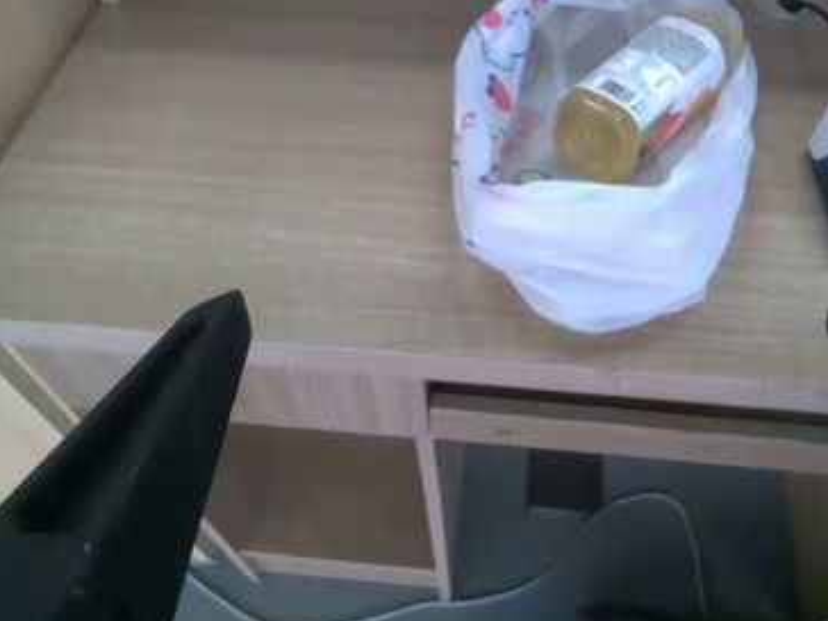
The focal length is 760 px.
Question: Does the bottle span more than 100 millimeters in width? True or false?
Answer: false

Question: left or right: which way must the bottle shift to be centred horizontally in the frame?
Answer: left

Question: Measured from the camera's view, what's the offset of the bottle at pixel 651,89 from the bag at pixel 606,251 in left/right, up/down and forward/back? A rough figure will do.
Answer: right by 46 millimeters, up by 118 millimeters, forward by 85 millimeters

